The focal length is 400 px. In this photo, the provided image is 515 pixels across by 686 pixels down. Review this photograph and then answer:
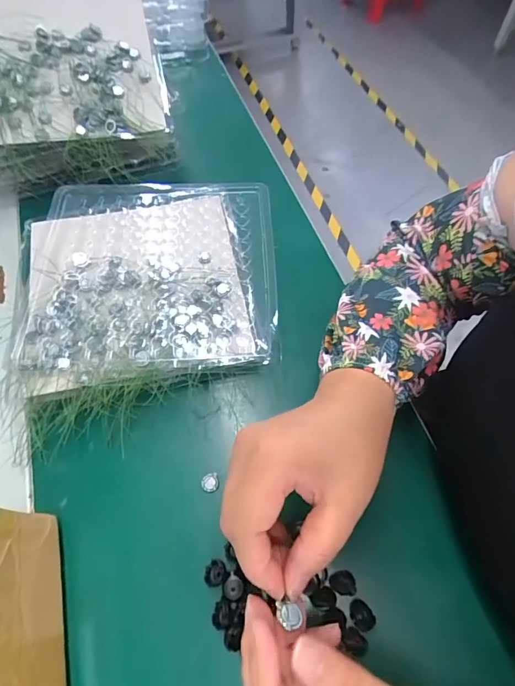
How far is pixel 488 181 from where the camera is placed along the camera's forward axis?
0.872 feet

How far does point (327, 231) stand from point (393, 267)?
1.21 m

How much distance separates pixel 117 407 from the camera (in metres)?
0.31

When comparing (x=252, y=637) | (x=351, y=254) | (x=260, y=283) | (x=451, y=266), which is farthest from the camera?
(x=351, y=254)

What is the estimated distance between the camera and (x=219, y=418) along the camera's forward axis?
0.33 meters

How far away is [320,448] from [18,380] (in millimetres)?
253

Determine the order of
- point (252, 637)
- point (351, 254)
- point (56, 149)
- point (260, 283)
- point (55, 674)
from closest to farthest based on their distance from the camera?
point (252, 637), point (55, 674), point (260, 283), point (56, 149), point (351, 254)

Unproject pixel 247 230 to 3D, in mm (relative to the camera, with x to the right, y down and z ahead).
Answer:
(-10, -108, 383)

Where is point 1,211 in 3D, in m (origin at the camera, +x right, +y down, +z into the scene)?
(-0.288, -0.149, 0.450)

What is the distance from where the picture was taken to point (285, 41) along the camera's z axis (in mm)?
2318

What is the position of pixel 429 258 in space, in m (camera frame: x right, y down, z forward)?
(0.133, -0.065, 0.309)

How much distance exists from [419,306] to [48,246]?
33.9cm

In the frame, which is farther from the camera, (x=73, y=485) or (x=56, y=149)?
(x=56, y=149)

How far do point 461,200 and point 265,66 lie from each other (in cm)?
233.3

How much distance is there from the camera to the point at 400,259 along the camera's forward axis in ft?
1.05

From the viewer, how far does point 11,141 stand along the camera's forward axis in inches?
15.71

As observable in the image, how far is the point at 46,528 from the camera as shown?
0.870 ft

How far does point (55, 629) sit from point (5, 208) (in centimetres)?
42.1

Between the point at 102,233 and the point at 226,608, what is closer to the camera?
the point at 226,608

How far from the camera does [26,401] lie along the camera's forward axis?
0.32 m

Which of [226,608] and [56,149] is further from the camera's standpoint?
[56,149]

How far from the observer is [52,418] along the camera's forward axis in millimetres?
312

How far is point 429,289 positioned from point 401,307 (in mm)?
33
